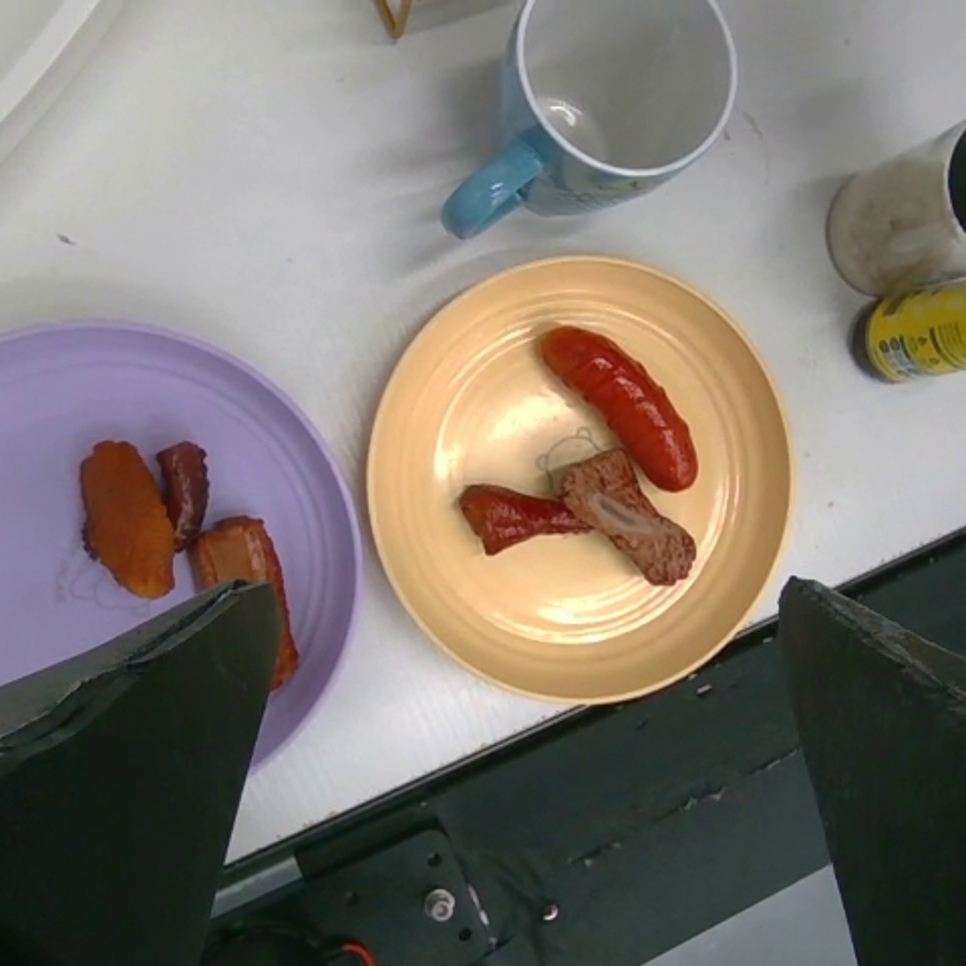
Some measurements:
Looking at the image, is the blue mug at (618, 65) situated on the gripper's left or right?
Right.
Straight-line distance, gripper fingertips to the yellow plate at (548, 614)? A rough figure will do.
257mm.
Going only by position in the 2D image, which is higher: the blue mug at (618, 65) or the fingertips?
The blue mug at (618, 65).
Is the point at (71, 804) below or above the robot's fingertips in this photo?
Below.
